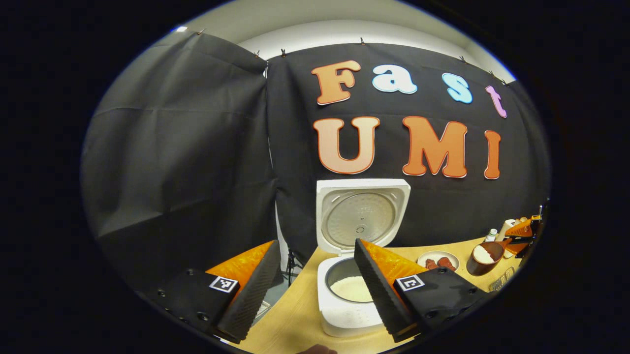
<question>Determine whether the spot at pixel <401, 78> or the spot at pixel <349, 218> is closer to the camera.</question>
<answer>The spot at pixel <349, 218></answer>
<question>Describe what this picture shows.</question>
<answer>A fisheye view past two gripper fingers shows a white rice cooker on a wooden table, with a plate and a bowl to the right and big colourful letters on a black curtain behind.</answer>
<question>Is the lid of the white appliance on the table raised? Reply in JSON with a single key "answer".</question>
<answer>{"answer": "yes"}</answer>
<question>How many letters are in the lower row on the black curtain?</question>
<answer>Three letters</answer>
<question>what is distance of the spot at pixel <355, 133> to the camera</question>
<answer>Approximately 72.7cm</answer>
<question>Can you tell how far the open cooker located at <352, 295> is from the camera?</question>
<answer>Approximately 31.6cm</answer>
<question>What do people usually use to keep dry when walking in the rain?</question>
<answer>An umbrella or raincoat</answer>
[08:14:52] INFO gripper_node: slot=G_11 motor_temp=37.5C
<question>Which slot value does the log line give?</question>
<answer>The log line gives the slot as G_11.</answer>
